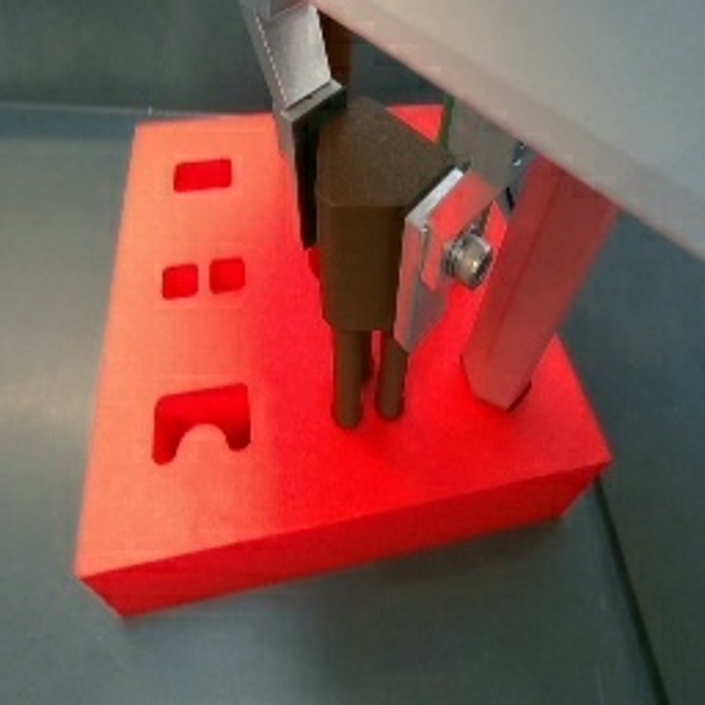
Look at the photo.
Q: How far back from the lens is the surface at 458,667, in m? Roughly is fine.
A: 0.20
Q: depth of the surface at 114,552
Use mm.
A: 163
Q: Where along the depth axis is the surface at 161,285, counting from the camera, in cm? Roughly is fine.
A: 23
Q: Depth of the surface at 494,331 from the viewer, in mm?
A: 183
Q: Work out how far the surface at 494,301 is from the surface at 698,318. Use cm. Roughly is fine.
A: 14
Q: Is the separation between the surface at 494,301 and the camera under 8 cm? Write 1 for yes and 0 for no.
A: 0
